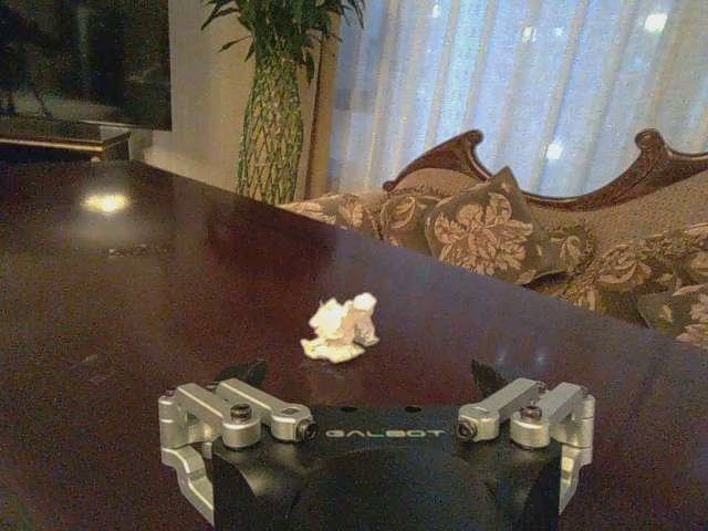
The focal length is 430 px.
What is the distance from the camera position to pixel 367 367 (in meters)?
0.257

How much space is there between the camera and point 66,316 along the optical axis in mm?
270

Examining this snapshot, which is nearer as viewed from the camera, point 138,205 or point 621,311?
point 138,205

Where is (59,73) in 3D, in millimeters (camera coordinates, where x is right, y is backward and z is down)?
(-1355, -1999, -909)

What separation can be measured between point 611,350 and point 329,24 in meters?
2.066

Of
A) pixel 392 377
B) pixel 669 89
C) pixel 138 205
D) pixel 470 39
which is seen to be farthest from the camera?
pixel 470 39

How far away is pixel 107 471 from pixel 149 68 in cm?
237.4

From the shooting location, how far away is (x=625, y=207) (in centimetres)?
138.0

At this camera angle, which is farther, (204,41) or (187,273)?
(204,41)

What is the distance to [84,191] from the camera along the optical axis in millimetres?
545

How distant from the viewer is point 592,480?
0.635 feet

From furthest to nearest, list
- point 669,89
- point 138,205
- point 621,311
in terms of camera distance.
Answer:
point 669,89 → point 621,311 → point 138,205

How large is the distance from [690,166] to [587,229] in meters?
0.346

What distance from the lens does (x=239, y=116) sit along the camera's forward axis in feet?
9.298

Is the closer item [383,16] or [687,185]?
[687,185]

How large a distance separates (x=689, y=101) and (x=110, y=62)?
254.9 cm

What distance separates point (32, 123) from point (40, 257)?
2.281m

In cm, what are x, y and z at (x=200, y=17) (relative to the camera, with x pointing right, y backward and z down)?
(-84.0, -242.2, -141.9)

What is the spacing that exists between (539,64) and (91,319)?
226.2 centimetres

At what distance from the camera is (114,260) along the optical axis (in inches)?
14.13

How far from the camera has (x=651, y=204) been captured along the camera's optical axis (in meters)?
1.329

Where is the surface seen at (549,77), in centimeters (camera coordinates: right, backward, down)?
(93.1, -200.1, -88.7)

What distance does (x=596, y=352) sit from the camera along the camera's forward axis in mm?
309
